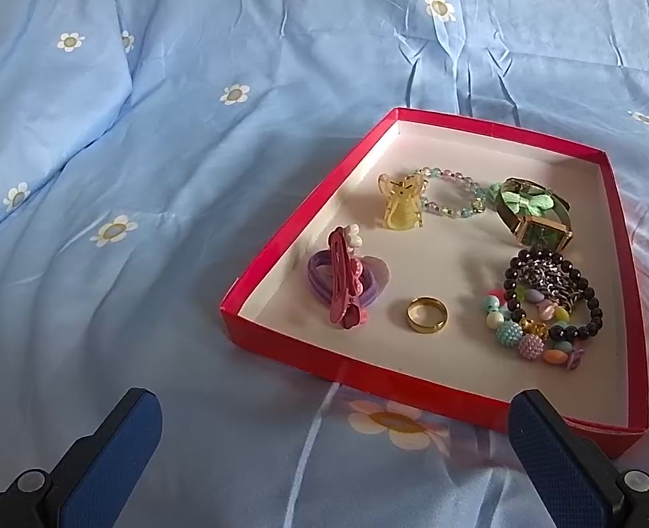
Prompt: Depth check: which is nearer the camera, the shallow red tray at x=633, y=317 or the green-faced watch at x=546, y=230?
Response: Of the two, the shallow red tray at x=633, y=317 and the green-faced watch at x=546, y=230, the one nearest the camera is the shallow red tray.

Prompt: Looking at this photo, is the green bow at x=532, y=200 farther from the camera than the blue flowered bedsheet at x=153, y=101?
Response: no

Prompt: Does the pink hair clip at x=343, y=280 or the spot at pixel x=337, y=194 sit farther from the camera?
Response: In this photo, of the pink hair clip at x=343, y=280 and the spot at pixel x=337, y=194, the more distant one is the spot at pixel x=337, y=194.

Prompt: How far does the spot at pixel x=280, y=297 lie from the point of view of this shot, in centimeters? No need to be exact.
Response: The spot at pixel x=280, y=297 appears at a camera distance of 24cm.

Prompt: What's the depth of the spot at pixel x=231, y=141 in this frame, in centimeters? No need to be exact.
Response: The camera is separated from the spot at pixel x=231, y=141 by 46cm.

Prompt: Which of these two is further from the camera: the spot at pixel x=77, y=27, the spot at pixel x=356, y=215?
Response: Between the spot at pixel x=77, y=27 and the spot at pixel x=356, y=215, the one lying at greater depth is the spot at pixel x=77, y=27.

Prompt: Am I right that the spot at pixel x=278, y=123 is closer to the camera than the spot at pixel x=131, y=425, or not?
Response: no

